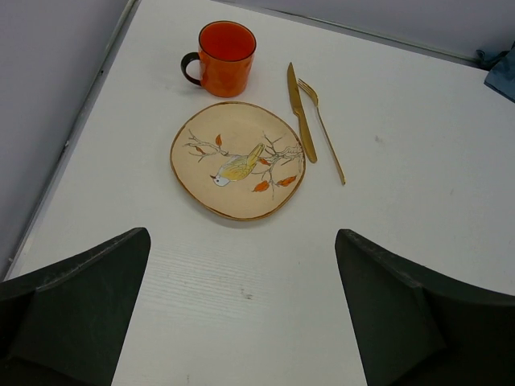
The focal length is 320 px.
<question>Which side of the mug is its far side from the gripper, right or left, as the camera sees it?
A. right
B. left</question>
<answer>B. left</answer>
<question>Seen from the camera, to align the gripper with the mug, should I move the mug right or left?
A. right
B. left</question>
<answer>A. right</answer>
